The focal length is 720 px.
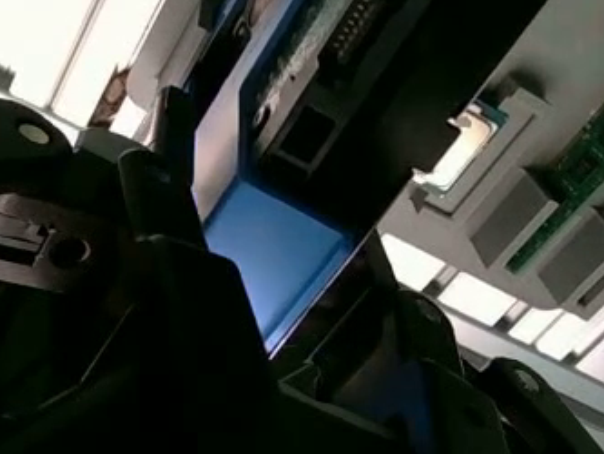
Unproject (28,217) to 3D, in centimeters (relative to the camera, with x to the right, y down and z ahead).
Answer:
(-3.9, -0.1, 9.9)

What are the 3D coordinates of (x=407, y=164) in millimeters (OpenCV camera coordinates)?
(16, -9, 112)

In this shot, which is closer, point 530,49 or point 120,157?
point 120,157

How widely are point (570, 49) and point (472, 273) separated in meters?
0.096

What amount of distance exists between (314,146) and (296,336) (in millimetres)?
40

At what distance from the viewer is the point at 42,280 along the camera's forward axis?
0.341 feet

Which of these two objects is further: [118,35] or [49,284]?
[118,35]

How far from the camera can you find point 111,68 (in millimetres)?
257

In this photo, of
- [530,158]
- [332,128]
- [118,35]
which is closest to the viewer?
[332,128]

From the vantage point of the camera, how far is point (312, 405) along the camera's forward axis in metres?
0.092

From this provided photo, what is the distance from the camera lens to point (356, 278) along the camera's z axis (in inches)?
5.26

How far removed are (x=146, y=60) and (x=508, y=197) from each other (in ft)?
0.479

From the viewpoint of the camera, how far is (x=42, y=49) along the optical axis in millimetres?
250

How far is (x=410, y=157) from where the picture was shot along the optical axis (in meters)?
0.111

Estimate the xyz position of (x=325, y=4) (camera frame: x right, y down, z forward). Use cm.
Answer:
(0.4, -3.6, 11.8)

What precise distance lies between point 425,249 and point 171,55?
0.428 feet

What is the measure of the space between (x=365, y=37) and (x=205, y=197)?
0.128ft

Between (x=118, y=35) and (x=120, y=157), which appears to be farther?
(x=118, y=35)

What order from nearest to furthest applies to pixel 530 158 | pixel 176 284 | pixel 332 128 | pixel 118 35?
pixel 176 284 < pixel 332 128 < pixel 118 35 < pixel 530 158

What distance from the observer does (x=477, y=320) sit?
0.336 metres

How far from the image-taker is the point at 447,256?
305mm

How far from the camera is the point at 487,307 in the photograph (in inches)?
13.03

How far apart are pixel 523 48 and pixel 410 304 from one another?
16.5 cm
